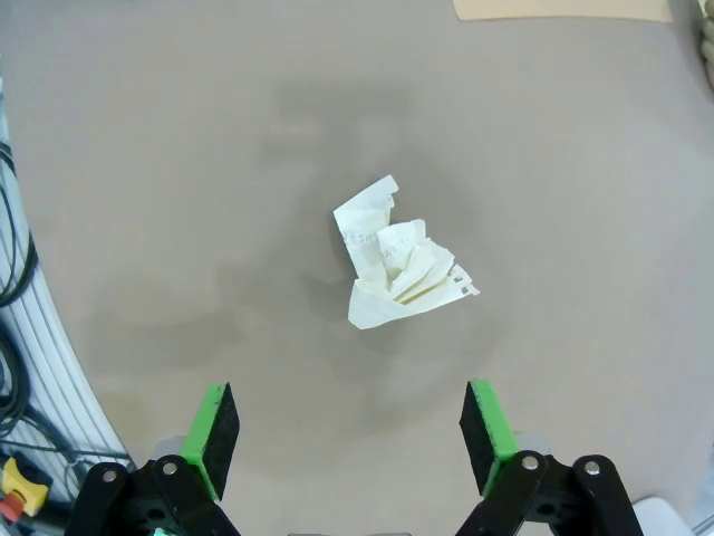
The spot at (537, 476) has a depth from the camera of 8.2 cm.
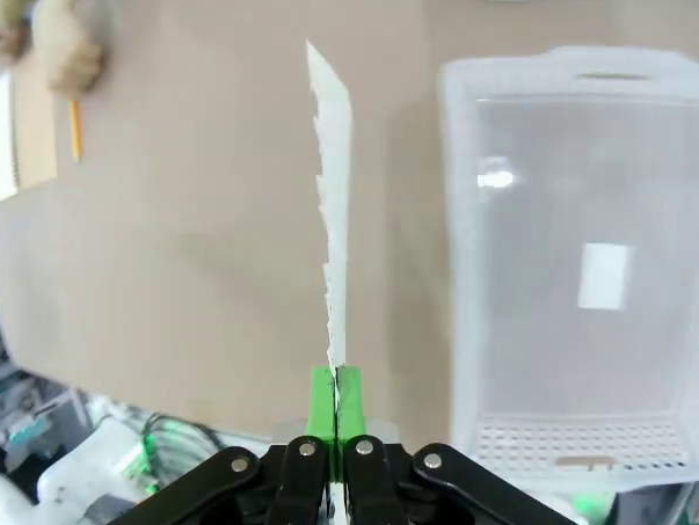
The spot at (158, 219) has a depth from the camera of 41.2 cm.
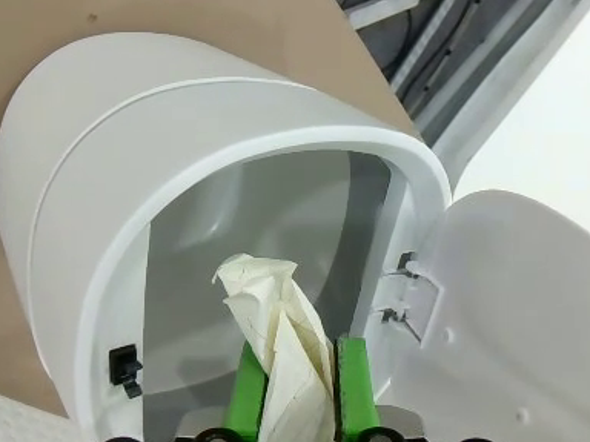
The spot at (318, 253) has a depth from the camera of 24.6 cm.
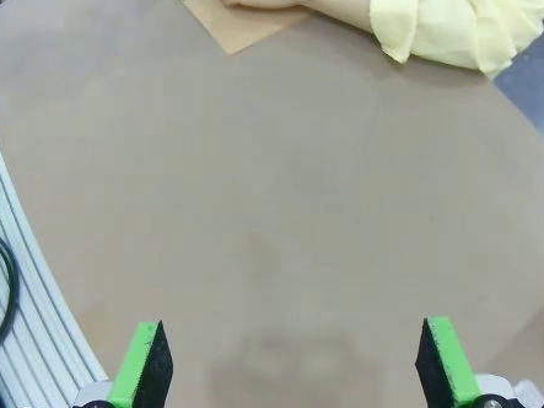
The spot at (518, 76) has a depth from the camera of 159.5 cm.
